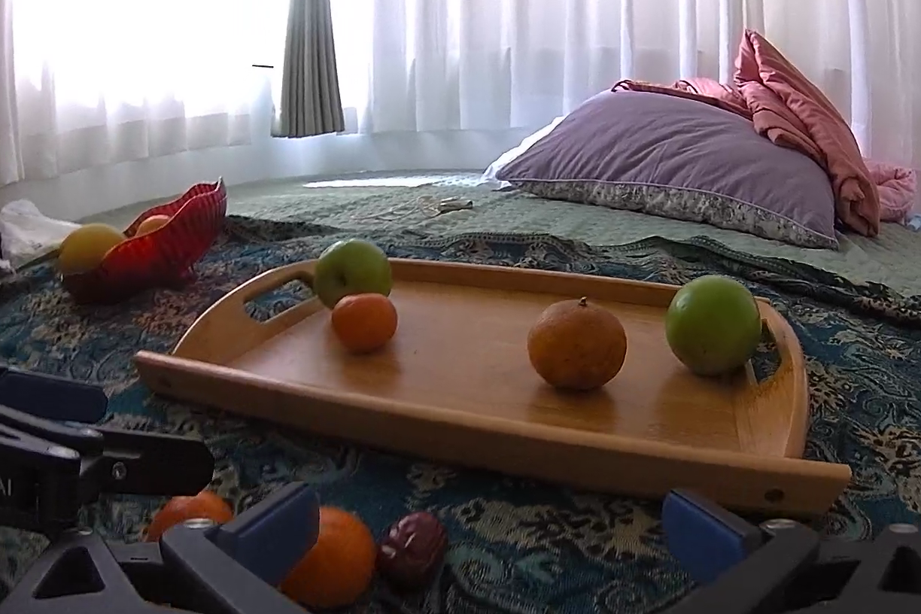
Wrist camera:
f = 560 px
**Question:** need width of the half-hidden dark red fruit
Report lengths in metres.
**Answer:** 0.022

